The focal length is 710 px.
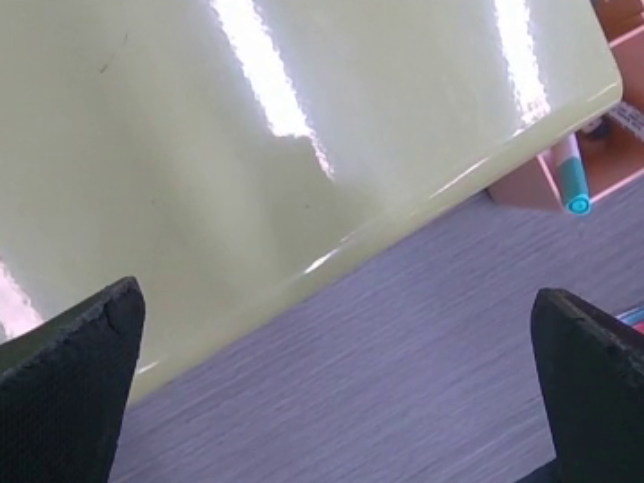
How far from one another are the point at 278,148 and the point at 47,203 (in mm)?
65

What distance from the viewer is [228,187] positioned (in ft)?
0.67

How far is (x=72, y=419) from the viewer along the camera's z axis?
0.371 feet

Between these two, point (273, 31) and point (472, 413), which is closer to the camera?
point (273, 31)

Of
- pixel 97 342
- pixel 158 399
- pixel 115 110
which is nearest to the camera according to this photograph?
pixel 97 342

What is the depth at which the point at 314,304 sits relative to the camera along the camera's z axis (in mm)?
403

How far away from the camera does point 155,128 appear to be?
19.8cm

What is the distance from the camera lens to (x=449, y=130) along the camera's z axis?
0.21 m

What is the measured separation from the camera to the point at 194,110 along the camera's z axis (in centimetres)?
19.9

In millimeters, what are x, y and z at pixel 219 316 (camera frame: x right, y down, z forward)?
(-30, 22, 210)

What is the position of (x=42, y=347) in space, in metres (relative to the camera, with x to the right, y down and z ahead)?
(-0.041, 0.015, 0.107)

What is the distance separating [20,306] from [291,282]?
2.97 inches

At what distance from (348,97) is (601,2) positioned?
8.51 inches

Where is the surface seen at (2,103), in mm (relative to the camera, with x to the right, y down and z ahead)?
(-85, -37, 191)

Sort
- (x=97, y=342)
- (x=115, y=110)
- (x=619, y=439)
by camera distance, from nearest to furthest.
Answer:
(x=619, y=439), (x=97, y=342), (x=115, y=110)

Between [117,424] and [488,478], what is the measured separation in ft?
1.10

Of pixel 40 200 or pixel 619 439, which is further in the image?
pixel 40 200

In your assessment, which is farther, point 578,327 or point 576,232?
point 576,232

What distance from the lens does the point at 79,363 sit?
0.12m

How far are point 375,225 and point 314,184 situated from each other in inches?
0.90

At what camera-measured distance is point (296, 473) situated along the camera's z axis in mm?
409

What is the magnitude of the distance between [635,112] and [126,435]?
320 mm

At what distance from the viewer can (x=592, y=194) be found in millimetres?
330
